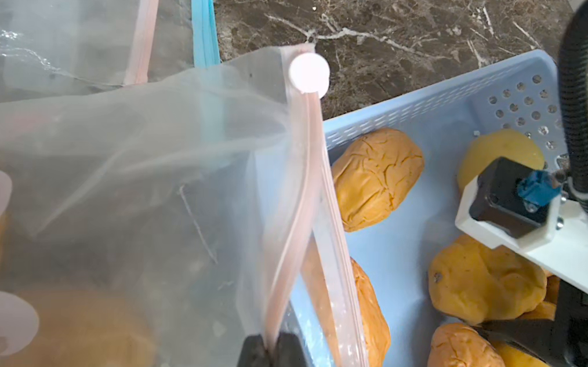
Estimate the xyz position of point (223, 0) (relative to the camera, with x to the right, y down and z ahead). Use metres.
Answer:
(-0.061, -0.147, 0.315)

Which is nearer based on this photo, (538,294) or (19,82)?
(19,82)

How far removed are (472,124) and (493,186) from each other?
0.733ft

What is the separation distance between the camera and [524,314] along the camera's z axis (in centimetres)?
31.3

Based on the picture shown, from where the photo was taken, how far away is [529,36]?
53.5 centimetres

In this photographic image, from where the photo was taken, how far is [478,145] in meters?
0.373

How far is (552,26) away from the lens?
1.875ft

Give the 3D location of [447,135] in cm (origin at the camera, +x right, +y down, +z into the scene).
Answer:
(15.4, -4.8, 40.3)

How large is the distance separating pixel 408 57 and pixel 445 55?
0.191 feet

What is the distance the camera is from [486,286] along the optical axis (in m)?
0.302

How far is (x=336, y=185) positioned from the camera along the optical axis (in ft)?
0.928

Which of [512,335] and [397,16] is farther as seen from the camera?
[397,16]

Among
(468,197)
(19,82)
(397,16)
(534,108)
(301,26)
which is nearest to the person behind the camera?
(19,82)

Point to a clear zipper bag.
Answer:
(79, 211)

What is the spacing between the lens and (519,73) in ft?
1.279

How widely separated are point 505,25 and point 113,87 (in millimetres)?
504

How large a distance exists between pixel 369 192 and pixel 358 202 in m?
0.010

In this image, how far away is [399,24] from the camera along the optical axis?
1.364 ft
